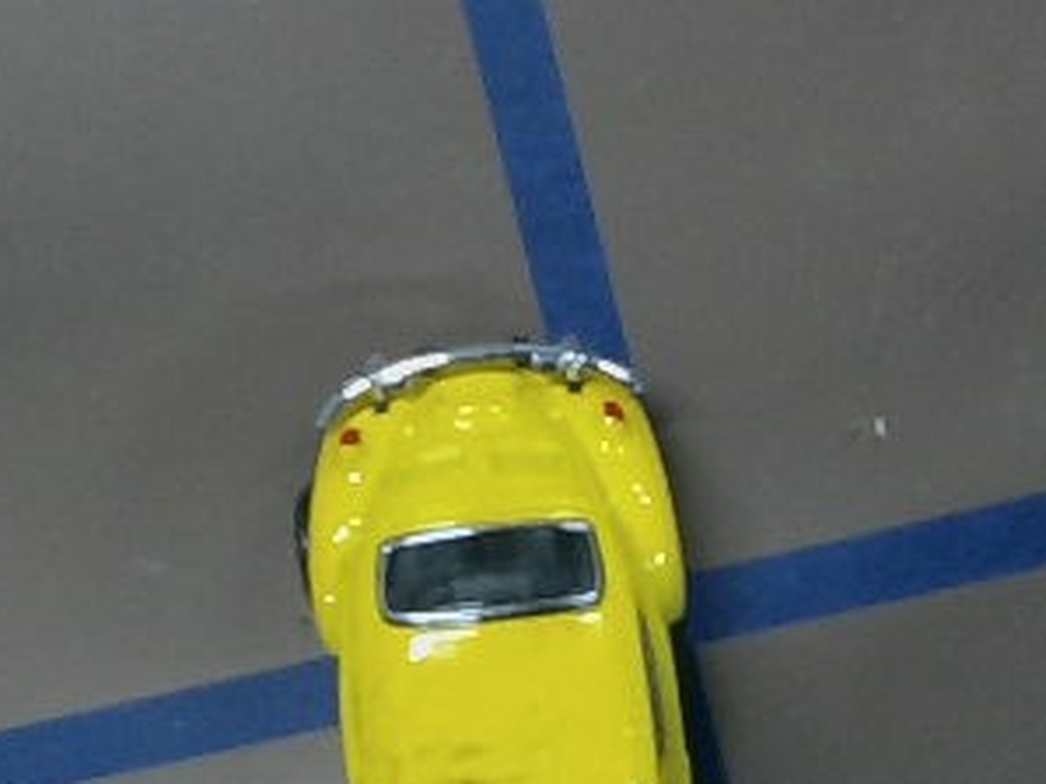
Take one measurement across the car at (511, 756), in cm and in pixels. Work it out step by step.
Physical size ≈ 4.2 cm
Endpoints: (347, 779), (683, 734)
Size in the image = √((683 − 347)² + (779 − 734)²) = 339 px
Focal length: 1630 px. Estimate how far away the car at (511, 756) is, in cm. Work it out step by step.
Depth = focal length × physical size ÷ size in the image = 1630 × 4.2 ÷ 339 = 20.2 cm
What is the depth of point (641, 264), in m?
0.218
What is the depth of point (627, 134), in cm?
21.5
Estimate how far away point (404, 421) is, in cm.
20.7
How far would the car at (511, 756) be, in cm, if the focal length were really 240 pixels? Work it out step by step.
Depth = focal length × physical size ÷ size in the image = 240 × 4.2 ÷ 339 = 3.0 cm
